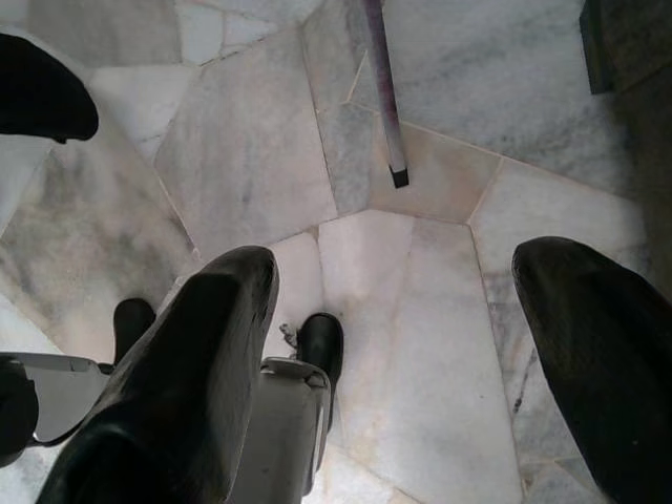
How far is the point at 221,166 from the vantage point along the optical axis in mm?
655

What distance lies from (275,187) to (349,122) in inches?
5.81

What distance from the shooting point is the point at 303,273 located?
0.644 meters

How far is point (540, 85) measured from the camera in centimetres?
61.4

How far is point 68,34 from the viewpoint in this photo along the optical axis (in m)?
0.675

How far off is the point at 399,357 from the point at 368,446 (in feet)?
0.476

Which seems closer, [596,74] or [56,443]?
[56,443]

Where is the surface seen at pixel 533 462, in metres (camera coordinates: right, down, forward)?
(0.285, 0.311, 0.617)

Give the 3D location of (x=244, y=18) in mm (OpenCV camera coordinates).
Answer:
(-144, -353, 651)

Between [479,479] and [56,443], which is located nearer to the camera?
[56,443]

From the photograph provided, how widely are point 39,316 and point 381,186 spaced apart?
0.586 meters

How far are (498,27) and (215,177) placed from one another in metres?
0.474

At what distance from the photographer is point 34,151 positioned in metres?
0.679

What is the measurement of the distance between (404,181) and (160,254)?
15.45 inches

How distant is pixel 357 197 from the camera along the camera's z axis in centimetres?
63.6

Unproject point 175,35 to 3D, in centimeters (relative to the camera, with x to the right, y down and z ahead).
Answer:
(-25.3, -33.2, 65.9)

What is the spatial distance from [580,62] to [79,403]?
76.0cm

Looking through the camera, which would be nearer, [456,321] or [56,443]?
[56,443]

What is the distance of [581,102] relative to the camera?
609mm

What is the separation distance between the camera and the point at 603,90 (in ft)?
1.974

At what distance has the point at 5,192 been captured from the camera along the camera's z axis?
685 mm
